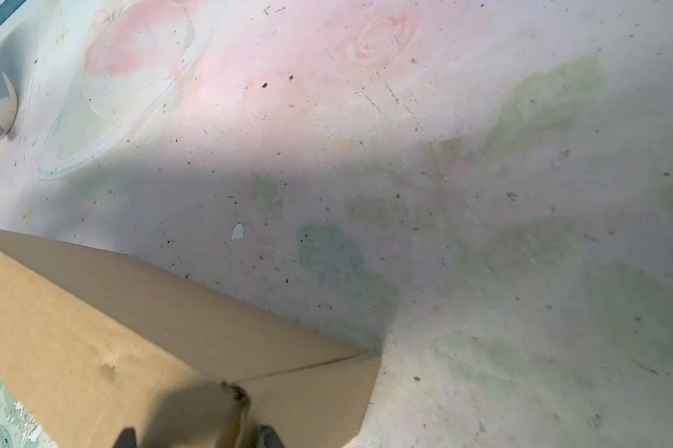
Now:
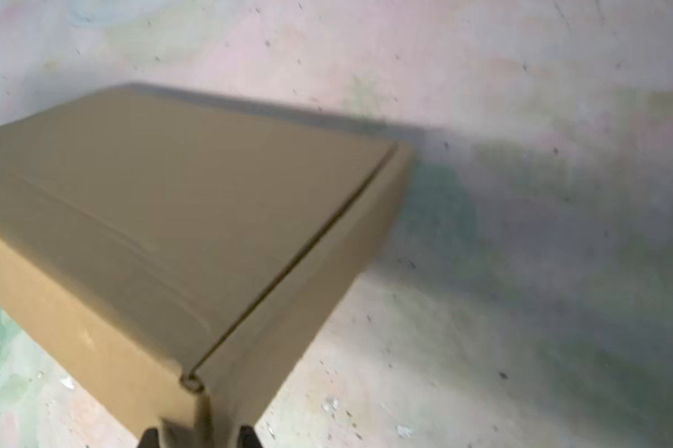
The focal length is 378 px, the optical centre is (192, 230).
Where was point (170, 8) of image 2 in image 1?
[113, 151]
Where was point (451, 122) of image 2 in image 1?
[326, 192]
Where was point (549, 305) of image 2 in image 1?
[429, 312]
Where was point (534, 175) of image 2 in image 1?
[389, 216]
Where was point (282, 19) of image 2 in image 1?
[195, 143]
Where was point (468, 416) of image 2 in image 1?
[403, 421]
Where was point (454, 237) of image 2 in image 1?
[352, 277]
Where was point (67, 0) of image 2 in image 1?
[33, 161]
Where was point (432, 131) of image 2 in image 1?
[316, 201]
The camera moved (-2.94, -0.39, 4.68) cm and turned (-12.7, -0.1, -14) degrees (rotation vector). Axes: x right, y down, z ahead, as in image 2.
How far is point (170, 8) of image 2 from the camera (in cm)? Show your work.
In image 1: (113, 151)
Lens distortion: small, but non-square pixels can throw off triangulation
Depth by eye ~ 29.6 cm
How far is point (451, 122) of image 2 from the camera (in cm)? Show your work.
In image 1: (326, 192)
Lens distortion: small
With the camera's turn undone = (326, 192) rotated by (12.7, 0.1, 14) degrees = (348, 141)
Parallax in x = 348 - 451 = -103 px
Pixels from centre = 348 - 192 = 156 px
Depth = (focal length * move right - pixels from centre * move ahead) / parallax = (378 * (-2.94) - 156 * 4.68) / (-103) = (-1111.32 - 730.08) / (-103) = -1841.4 / (-103) = 17.9 cm
